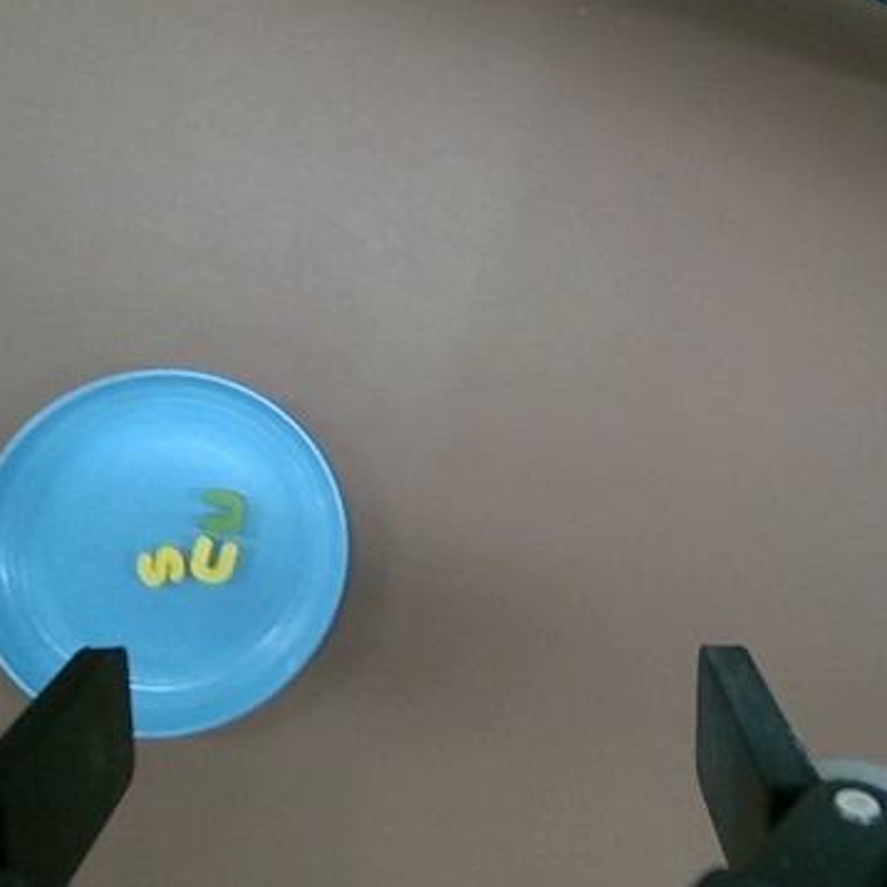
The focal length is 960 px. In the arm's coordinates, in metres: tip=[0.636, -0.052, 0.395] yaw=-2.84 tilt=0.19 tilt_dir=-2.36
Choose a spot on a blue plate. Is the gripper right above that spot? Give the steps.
Blue plate: pixel (159, 516)
Spot straight below the gripper: (344, 410)
Error right in the image ~ -0.105 m
Error up in the image ~ -0.055 m
Image right, in the arm's axes = (cos(yaw), sin(yaw)) = (cos(-2.84), sin(-2.84)) = (-0.955, -0.297)
Image up, in the arm's axes = (-sin(yaw), cos(yaw)) = (0.297, -0.955)
Move = error right * image right + error up * image up = -0.105 * (-0.955, -0.297) + (-0.055) * (0.297, -0.955) = (0.084, 0.084) m
New position = tip + move = (0.636, -0.052) + (0.084, 0.084) = (0.720, 0.032) m
Length of the move = sqrt(0.084**2 + 0.084**2) = 0.119 m
Lined up (within 0.02 m)? 0.119 >= 0.02, so no
